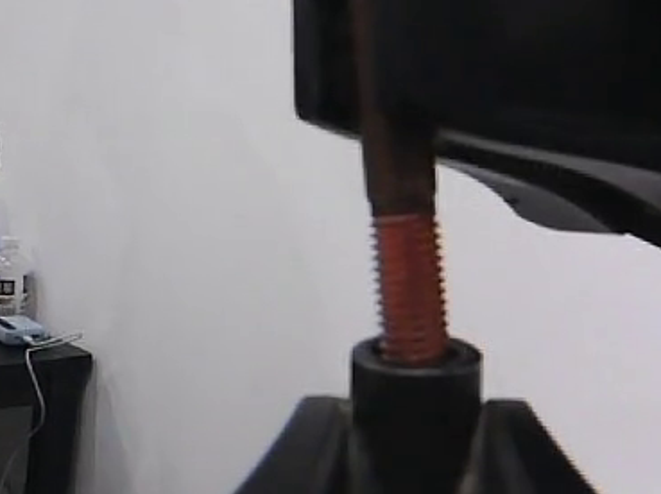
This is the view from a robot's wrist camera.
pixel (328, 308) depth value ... 99.0 cm
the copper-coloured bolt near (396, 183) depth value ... 11.1 cm
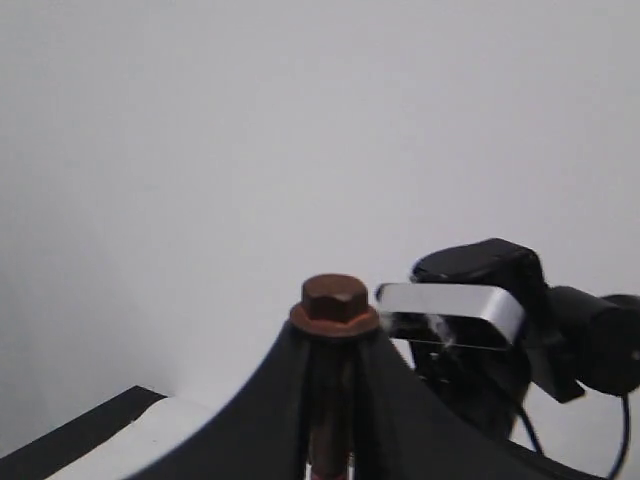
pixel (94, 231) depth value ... 83.0 cm
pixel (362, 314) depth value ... 10.2 cm
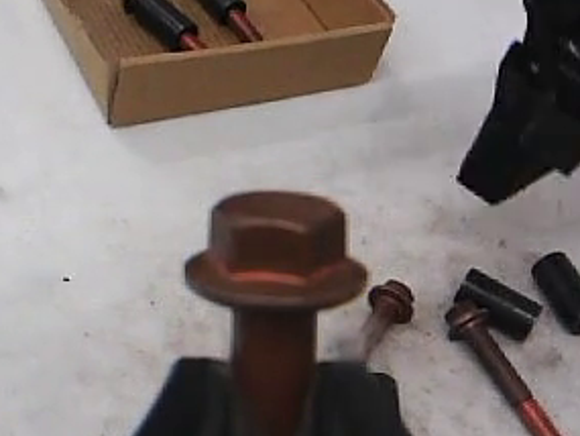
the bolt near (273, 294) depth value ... 10.4 cm
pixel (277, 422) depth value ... 10.9 cm
